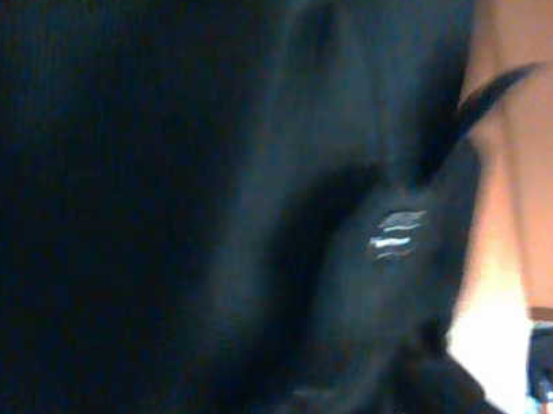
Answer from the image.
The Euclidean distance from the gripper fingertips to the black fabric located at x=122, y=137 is 57 millimetres.
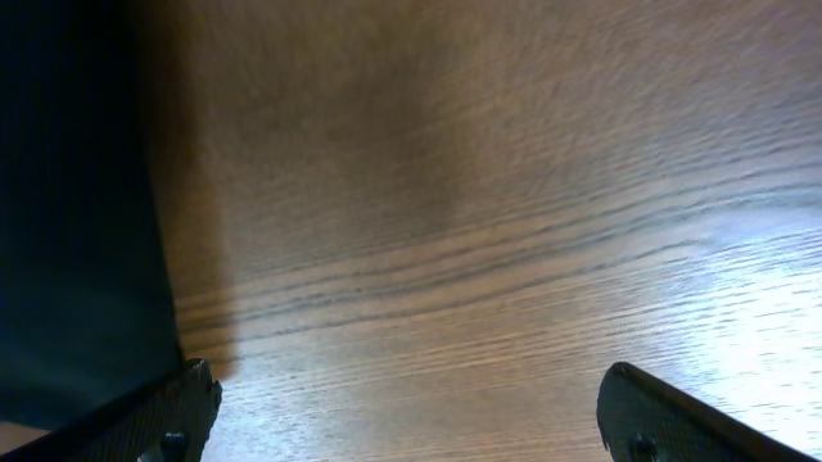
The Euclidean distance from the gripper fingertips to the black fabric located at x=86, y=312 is 178 millimetres.
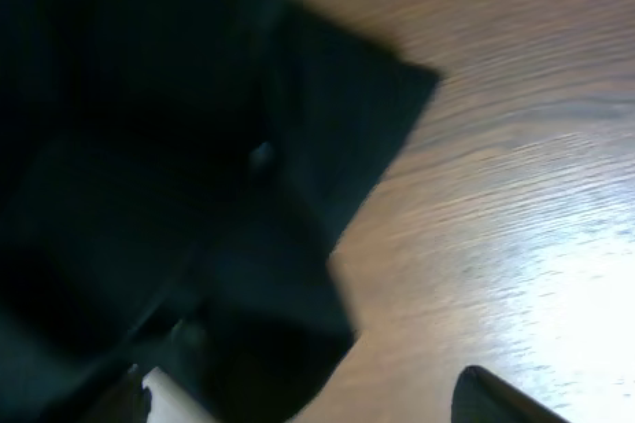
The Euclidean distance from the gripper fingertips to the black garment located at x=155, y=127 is 154 millimetres.
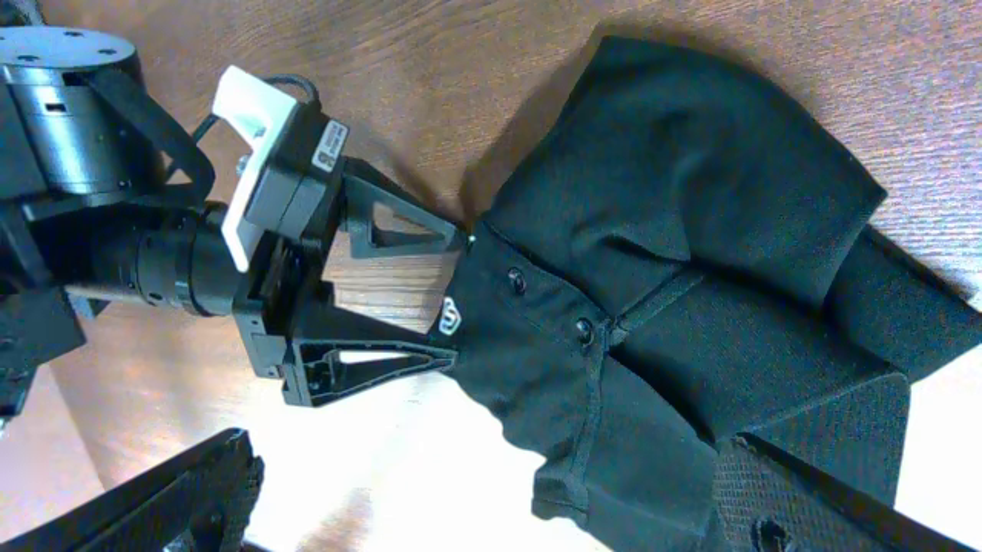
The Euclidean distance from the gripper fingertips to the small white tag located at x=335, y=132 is 156 millimetres.
